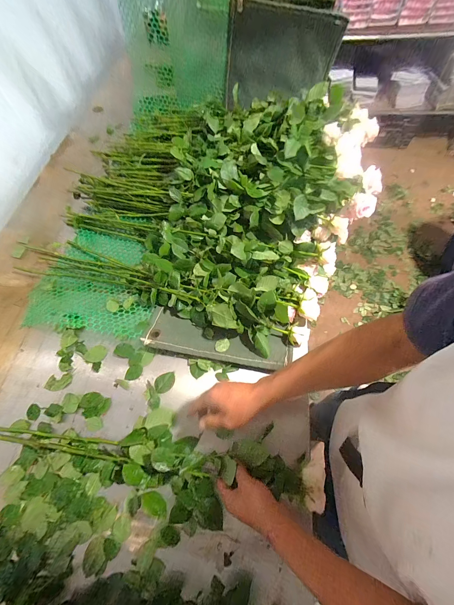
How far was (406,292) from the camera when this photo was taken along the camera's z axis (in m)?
1.448

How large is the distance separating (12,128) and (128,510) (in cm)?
133.9

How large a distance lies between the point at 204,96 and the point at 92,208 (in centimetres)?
57.6

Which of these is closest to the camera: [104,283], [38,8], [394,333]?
[394,333]

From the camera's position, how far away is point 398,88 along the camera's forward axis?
5.869ft

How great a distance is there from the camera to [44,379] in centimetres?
58.0

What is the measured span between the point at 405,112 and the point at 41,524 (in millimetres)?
2738

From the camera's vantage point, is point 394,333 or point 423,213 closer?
point 394,333

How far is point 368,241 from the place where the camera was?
1.662m

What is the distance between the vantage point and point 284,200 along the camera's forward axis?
63.8 cm

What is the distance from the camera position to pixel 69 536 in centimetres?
43.0

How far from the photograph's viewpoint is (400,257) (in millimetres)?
1558

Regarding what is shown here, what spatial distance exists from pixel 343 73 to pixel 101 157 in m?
1.816

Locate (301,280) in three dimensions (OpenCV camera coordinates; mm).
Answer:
(190, -52, 644)

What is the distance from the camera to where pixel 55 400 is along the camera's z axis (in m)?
0.556

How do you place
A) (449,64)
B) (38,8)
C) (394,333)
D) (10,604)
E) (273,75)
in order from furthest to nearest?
(449,64), (38,8), (273,75), (10,604), (394,333)

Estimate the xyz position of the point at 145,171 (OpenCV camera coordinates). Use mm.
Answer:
(-258, -414, 836)

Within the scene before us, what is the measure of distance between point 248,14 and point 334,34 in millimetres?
257

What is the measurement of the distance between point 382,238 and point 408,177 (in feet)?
2.029

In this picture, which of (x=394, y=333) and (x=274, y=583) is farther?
(x=274, y=583)

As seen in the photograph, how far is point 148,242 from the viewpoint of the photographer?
0.748 meters

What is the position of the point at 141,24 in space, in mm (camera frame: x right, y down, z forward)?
(-375, -1216, 1187)

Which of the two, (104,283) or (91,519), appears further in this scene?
(104,283)
